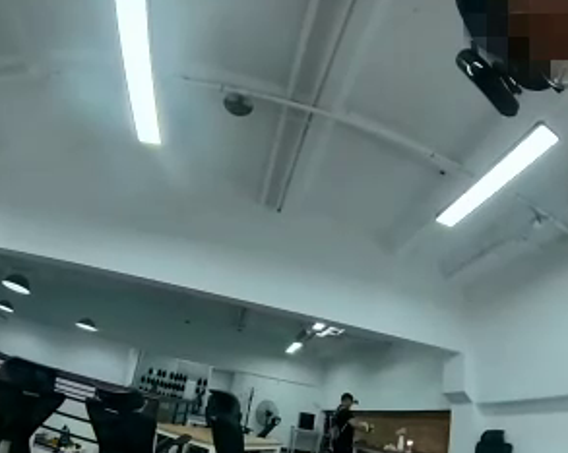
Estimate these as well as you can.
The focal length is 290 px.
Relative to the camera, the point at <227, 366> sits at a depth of 3.9 m.
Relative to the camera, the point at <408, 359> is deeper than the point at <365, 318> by 1.3 m.
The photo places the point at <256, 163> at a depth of 3.2 m.
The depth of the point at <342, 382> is 4.2 m.
